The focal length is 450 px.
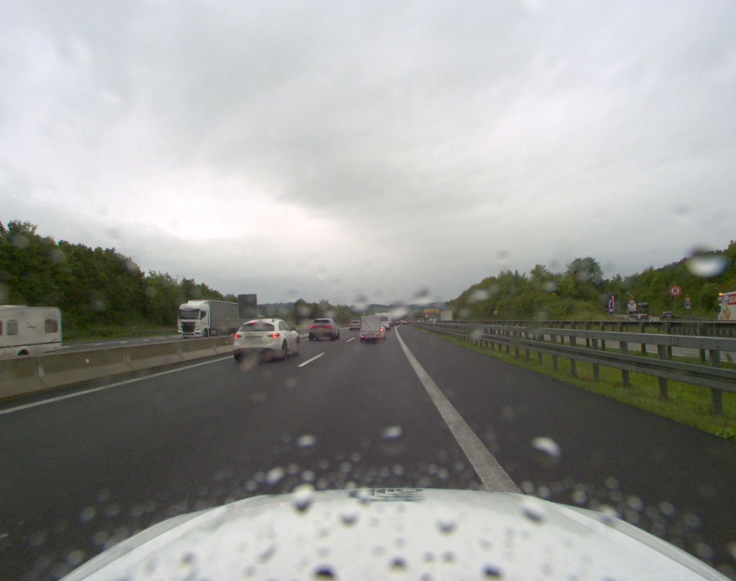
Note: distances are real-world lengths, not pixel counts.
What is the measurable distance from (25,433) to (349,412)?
4.62 meters

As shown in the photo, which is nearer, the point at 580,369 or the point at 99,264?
the point at 580,369

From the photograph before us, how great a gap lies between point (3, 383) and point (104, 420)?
154 inches

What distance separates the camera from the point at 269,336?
54.5 feet

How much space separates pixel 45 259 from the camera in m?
52.9

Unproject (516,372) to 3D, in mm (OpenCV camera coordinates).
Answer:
(4216, 2279, 12533)

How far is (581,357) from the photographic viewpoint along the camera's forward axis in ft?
35.1

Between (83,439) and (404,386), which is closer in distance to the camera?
(83,439)

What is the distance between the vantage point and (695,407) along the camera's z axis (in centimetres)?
734

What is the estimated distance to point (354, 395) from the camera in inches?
352

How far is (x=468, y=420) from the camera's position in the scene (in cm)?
662

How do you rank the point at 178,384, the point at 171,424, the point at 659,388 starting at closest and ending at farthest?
the point at 171,424 → the point at 659,388 → the point at 178,384

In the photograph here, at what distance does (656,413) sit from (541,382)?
3.45 meters

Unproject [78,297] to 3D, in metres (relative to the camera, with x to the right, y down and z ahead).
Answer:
(-35.15, 0.95, 56.18)

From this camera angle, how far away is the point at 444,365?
14.5 m

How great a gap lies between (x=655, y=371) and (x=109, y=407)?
9.83 m

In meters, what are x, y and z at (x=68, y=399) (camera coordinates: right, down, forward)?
(-5.96, 2.17, 9.09)

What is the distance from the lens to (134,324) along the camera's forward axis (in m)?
69.3

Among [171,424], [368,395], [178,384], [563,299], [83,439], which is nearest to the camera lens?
[83,439]

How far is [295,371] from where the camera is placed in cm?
1365

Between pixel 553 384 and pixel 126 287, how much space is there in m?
68.1

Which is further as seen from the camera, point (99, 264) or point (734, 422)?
point (99, 264)

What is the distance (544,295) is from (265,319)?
5662cm
